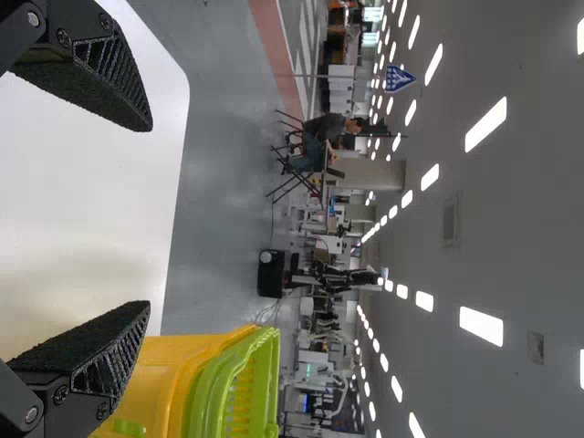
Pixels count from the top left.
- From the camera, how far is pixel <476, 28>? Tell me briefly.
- Approximately 16.1 ft.
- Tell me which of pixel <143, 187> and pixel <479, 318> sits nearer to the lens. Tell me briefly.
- Closer: pixel <143, 187>
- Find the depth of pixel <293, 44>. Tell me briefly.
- 19.3 ft.
